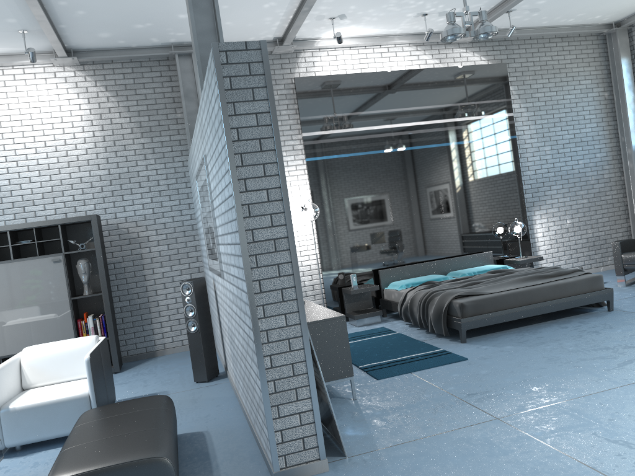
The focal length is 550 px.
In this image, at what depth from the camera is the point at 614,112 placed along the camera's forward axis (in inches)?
363

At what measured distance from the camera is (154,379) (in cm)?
601

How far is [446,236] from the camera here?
8.21 meters

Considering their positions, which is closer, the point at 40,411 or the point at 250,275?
the point at 250,275

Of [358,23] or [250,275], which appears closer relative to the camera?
[250,275]

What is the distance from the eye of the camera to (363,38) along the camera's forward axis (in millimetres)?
7854

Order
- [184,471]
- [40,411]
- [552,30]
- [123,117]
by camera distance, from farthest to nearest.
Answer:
[552,30], [123,117], [40,411], [184,471]

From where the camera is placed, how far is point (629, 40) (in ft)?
29.6

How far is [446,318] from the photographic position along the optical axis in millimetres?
5892

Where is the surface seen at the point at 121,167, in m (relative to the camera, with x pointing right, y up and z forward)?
(-2.56, 0.93, 7.18)

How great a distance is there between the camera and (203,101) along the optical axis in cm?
401

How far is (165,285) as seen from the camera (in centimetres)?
730

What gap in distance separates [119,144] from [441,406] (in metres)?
5.32

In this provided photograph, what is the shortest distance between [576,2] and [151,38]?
581cm

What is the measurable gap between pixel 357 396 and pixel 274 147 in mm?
2301

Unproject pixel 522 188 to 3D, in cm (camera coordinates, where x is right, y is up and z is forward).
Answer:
(319, 77, 856)

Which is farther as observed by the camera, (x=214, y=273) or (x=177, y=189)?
(x=177, y=189)

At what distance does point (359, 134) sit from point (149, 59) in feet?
9.90

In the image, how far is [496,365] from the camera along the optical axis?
4.75 metres

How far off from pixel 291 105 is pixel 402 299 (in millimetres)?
3129

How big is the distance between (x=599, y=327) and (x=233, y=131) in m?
4.38

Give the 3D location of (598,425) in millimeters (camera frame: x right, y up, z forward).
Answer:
(1674, -1116, 3273)

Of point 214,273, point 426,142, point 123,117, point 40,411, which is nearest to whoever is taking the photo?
point 40,411
